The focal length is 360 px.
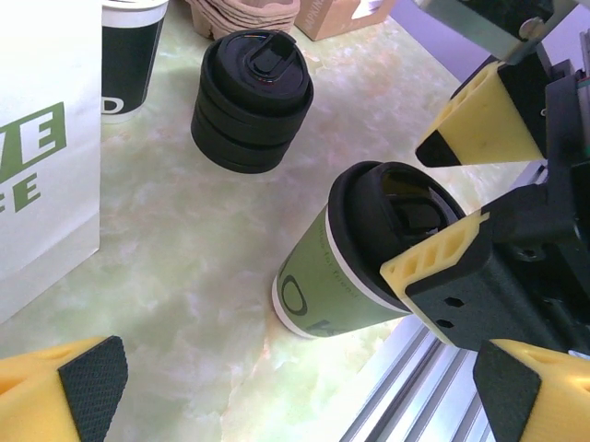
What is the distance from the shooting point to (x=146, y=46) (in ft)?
0.805

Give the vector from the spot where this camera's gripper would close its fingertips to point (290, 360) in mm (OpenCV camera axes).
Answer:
(-4, 67, 154)

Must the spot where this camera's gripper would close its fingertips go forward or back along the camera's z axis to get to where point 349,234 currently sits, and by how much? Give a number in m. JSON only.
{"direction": "forward", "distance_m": 0.076}

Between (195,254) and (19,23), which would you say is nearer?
(19,23)

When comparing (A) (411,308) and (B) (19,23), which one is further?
(A) (411,308)

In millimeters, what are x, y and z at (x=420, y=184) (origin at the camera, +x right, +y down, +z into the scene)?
(69, -20, 197)

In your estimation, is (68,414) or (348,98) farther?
(348,98)

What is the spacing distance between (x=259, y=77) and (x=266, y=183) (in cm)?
9.3

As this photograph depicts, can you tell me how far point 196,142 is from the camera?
12.30 inches

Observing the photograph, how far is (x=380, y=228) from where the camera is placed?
16.3 centimetres

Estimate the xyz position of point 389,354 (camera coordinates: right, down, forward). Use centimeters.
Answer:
(7.4, 10.5, 28.3)

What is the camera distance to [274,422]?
8.86 inches

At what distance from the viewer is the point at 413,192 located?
19.4 centimetres

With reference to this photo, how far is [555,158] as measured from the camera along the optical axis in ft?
0.343

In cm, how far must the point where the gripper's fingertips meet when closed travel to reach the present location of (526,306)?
7.1

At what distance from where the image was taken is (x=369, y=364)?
0.272 m

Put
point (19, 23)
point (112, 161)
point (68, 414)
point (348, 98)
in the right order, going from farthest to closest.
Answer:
point (348, 98), point (112, 161), point (19, 23), point (68, 414)

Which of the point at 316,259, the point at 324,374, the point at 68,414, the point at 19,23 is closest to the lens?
the point at 68,414

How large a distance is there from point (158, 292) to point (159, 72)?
0.723 feet

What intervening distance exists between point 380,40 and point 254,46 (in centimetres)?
36.9

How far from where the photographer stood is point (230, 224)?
28.7 cm

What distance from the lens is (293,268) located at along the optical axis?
0.722ft

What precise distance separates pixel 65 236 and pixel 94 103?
3.20 inches

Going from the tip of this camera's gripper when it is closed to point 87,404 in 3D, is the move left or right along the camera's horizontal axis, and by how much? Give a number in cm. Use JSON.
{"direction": "left", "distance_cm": 4.7}

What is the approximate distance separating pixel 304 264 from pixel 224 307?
8.0 cm

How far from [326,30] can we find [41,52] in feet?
1.470

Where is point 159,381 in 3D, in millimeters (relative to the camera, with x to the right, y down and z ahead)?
(-80, 95, 212)
